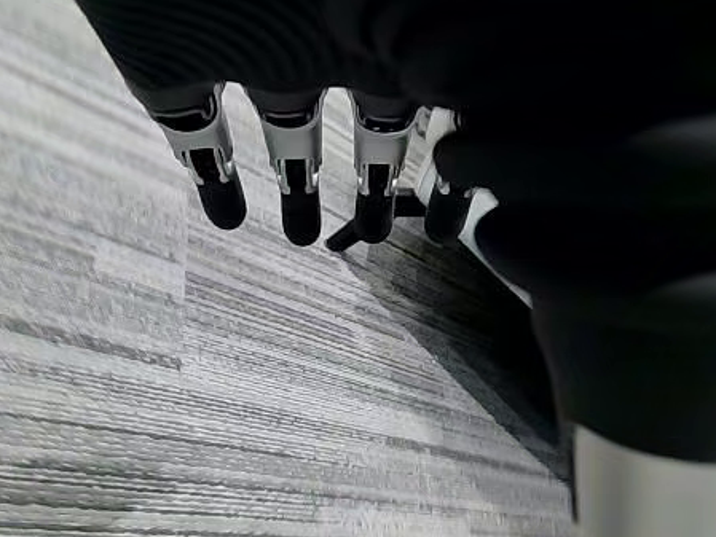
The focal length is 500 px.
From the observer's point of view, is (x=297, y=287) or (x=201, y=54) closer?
(x=201, y=54)

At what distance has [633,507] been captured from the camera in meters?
0.07

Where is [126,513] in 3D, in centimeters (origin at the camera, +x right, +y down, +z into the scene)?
(-16.0, 16.9, 31.8)

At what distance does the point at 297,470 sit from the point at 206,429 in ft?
0.32

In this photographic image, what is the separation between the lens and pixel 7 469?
0.29 meters

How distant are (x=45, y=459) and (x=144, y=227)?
0.28 m

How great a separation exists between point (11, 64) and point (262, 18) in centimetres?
61.5

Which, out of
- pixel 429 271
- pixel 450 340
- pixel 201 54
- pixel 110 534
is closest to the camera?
pixel 201 54

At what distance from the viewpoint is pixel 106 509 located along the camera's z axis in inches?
12.23

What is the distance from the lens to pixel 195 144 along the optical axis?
0.452ft

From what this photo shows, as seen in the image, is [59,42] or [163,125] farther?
[59,42]

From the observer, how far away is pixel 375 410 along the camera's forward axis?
23.13 inches

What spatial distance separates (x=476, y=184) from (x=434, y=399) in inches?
25.86

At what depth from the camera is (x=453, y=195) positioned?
0.17 metres

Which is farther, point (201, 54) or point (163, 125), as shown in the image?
point (163, 125)

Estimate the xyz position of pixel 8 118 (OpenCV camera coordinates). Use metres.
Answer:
(-0.341, -0.145, 0.493)

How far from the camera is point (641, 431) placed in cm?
6.4

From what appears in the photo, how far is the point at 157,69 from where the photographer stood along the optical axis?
0.09 meters

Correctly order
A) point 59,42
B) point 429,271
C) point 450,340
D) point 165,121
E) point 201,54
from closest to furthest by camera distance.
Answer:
point 201,54, point 165,121, point 59,42, point 450,340, point 429,271

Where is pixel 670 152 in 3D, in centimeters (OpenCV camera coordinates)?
(3.0, -1.1, 5.2)

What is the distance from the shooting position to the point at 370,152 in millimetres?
159

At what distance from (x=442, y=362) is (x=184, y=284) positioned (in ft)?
1.40

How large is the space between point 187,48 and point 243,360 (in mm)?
438
